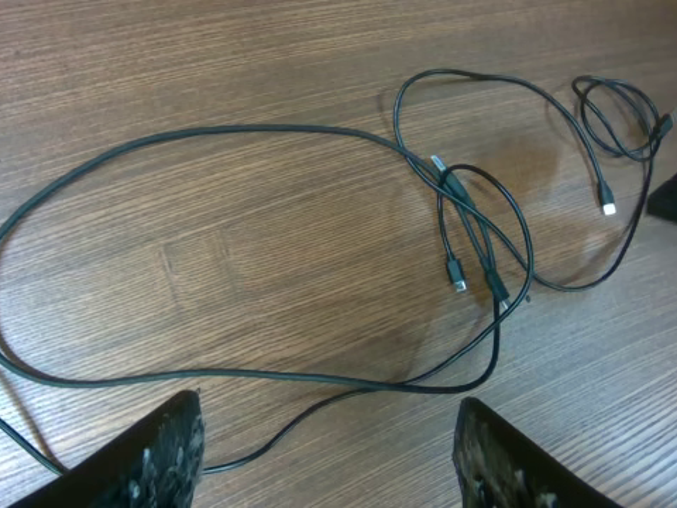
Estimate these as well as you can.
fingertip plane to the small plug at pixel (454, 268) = 22.5 cm
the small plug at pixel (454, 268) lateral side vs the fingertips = right
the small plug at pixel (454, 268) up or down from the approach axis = down
